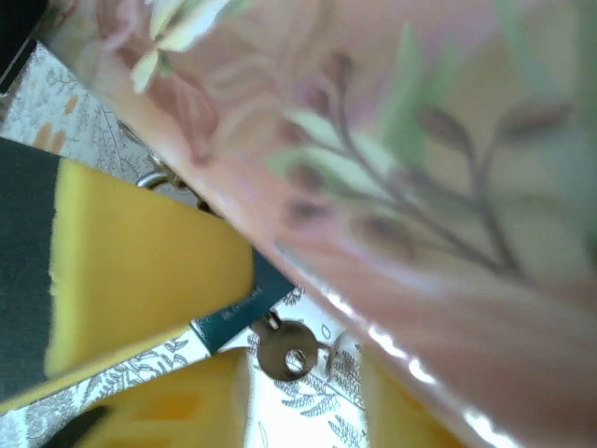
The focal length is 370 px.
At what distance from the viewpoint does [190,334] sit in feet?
0.58

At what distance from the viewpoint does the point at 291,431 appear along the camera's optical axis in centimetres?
13.7

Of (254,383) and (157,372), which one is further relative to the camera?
(157,372)

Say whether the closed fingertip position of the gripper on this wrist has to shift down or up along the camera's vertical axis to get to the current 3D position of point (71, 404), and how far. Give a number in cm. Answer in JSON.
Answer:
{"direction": "down", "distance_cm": 7.4}

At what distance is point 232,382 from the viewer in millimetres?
72

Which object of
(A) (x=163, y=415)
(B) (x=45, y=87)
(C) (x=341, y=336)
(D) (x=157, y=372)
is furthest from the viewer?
(B) (x=45, y=87)

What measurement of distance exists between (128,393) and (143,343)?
0.046ft

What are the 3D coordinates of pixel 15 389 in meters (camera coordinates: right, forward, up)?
(-0.042, 0.053, -0.025)

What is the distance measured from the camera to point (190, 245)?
7.1cm

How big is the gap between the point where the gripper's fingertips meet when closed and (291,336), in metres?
0.05

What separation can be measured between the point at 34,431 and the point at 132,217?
0.26 meters

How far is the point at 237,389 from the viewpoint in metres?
0.07

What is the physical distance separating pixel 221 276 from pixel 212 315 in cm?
1.0

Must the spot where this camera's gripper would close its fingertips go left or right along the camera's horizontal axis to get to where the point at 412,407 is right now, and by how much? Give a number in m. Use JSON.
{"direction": "right", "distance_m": 0.018}

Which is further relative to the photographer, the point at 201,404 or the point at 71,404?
the point at 71,404

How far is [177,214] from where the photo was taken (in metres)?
0.07

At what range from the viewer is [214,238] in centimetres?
7.5

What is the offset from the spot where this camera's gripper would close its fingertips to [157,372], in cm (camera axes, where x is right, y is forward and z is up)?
(-7.5, 9.1, -4.0)

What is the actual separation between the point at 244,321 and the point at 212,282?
1.3cm

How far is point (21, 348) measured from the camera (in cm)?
5.5

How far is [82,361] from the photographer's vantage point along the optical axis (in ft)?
0.18

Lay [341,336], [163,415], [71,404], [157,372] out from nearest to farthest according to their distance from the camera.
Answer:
1. [163,415]
2. [341,336]
3. [157,372]
4. [71,404]

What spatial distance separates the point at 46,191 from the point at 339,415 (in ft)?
0.38

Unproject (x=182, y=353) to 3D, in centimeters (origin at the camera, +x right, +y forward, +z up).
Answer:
(-5.8, 17.8, -6.4)

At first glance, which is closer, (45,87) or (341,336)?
(341,336)

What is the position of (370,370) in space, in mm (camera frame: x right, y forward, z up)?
(15, 80, -32)

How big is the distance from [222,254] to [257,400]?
3.86 inches
